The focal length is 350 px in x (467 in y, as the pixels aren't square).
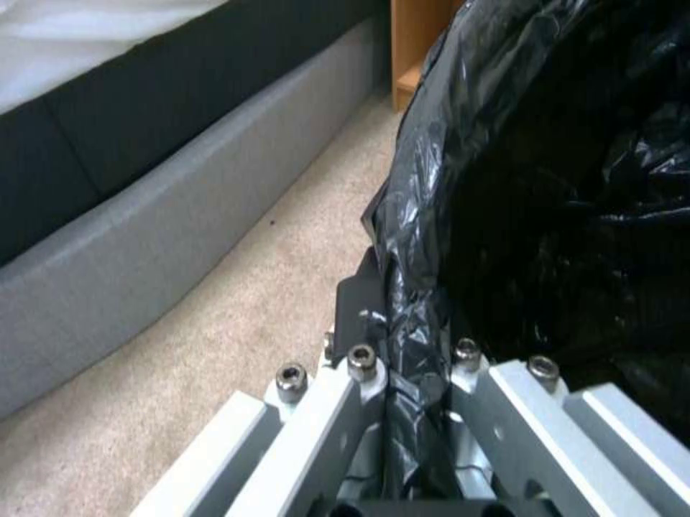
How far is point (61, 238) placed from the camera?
483 millimetres

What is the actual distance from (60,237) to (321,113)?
534mm

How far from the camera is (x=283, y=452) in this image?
0.070 metres

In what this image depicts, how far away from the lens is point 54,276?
483 millimetres

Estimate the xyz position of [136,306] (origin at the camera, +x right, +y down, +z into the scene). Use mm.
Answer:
(-353, 55, 590)

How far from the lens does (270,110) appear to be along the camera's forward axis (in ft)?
2.201

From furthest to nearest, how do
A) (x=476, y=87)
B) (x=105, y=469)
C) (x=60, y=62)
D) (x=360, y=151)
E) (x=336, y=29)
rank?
(x=360, y=151), (x=336, y=29), (x=105, y=469), (x=60, y=62), (x=476, y=87)

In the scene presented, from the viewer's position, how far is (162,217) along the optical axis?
55.9 centimetres

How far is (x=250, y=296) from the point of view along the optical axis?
2.109 feet

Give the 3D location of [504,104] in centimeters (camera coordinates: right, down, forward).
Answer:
(5.0, -3.7, 10.8)

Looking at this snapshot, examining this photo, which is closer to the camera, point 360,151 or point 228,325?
point 228,325

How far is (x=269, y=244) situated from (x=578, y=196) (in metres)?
0.599

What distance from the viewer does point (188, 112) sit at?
0.555m

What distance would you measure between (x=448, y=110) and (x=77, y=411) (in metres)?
0.670

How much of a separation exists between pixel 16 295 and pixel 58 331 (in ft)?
0.244

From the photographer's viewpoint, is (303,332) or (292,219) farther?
(292,219)

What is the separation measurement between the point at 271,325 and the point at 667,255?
1.706 ft

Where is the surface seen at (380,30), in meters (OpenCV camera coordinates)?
(0.097, -0.457, 0.907)

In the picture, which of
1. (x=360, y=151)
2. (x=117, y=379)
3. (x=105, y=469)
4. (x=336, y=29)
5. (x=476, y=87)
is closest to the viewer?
(x=476, y=87)

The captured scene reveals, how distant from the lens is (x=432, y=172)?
111 mm

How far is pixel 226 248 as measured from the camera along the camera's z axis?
0.699 metres

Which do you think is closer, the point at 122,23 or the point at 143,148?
the point at 122,23

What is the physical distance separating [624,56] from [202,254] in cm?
63.8
